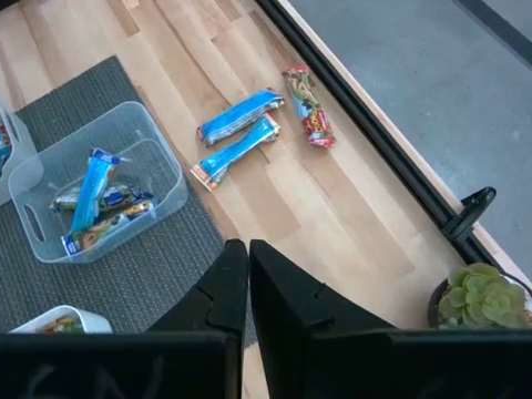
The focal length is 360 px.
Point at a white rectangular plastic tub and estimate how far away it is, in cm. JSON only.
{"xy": [122, 132], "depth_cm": 49.7}
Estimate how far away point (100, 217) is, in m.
0.487
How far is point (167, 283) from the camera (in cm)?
46.2
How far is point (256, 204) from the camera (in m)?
0.480
